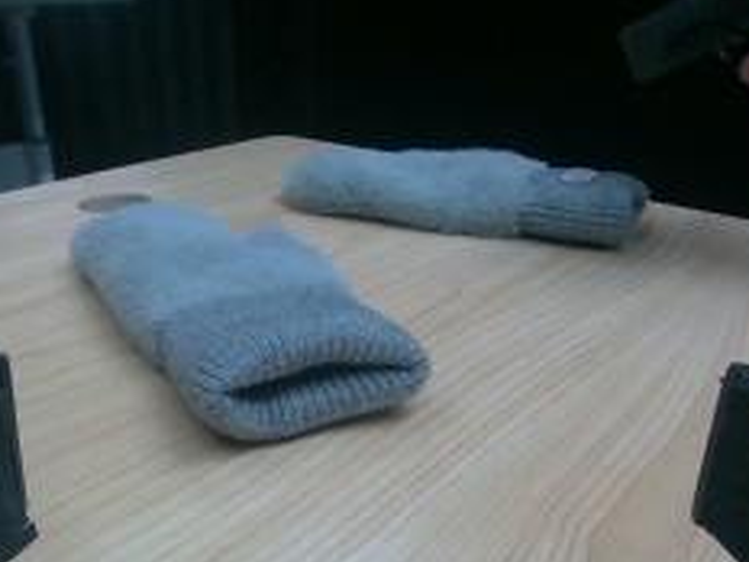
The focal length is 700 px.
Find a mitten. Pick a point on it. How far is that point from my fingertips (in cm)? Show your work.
Where the fingertips would meet: pixel (353, 408), depth ~ 11.4 cm
Mitten: pixel (485, 192), depth ~ 40.8 cm
Ahead = object depth - fingertip depth = 40.8 - 11.4 = 29.4 cm
Right of the fingertips ~ 10.2 cm
Down from the fingertips ~ -10.7 cm
Distance = sqrt(ahead**2 + right**2 + down**2) = sqrt(29.4**2 + 10.2**2 + (-10.7)**2) = 32.9 cm
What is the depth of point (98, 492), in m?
0.21
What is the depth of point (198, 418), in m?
0.25
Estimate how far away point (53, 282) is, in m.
0.36
